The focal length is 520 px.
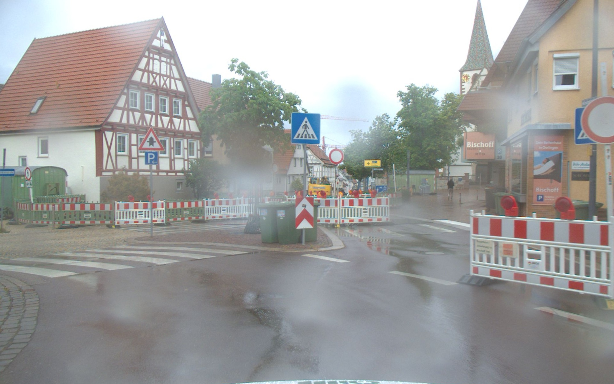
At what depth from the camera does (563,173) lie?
18273 mm

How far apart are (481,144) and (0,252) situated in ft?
87.6

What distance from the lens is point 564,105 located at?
1800 centimetres

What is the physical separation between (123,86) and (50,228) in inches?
487

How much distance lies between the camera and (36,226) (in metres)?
21.5

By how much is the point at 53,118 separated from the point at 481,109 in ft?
89.4

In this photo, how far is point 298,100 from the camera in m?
17.5

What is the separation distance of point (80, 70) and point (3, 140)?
674cm

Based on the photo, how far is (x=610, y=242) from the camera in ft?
21.5

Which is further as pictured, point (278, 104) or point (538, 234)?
point (278, 104)

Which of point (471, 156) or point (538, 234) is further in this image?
point (471, 156)

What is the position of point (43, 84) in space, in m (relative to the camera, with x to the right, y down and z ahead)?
(-18.40, -6.83, 35.34)

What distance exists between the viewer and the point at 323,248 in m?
12.9

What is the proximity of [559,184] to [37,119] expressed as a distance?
1207 inches

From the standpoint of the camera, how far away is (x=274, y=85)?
56.4ft

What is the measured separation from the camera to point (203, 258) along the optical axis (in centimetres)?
1144

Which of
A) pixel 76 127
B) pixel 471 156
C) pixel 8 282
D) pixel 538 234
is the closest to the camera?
pixel 538 234

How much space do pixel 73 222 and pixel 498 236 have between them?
19317mm

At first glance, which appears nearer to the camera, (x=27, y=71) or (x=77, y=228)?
(x=77, y=228)

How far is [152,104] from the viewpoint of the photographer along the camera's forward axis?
111ft

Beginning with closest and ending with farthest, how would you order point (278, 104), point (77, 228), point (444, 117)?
point (278, 104), point (77, 228), point (444, 117)

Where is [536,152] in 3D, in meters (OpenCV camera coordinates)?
(8.04, -1.24, 18.54)

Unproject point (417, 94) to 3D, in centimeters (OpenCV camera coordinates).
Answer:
(1215, -1044, 5974)
